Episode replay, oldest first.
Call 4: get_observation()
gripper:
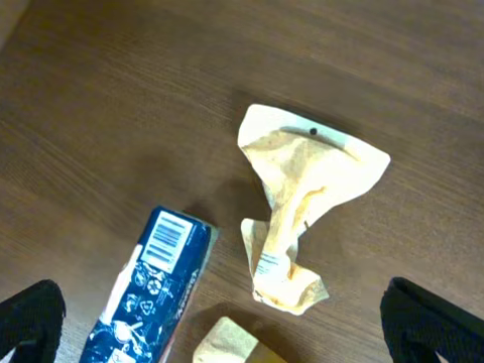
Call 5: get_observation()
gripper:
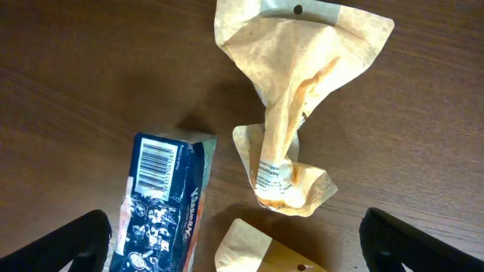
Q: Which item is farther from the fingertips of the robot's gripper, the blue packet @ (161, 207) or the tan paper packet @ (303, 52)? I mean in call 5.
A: the tan paper packet
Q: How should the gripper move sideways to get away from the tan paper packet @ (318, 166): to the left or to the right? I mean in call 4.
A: left
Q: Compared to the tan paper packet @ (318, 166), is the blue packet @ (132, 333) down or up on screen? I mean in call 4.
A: down
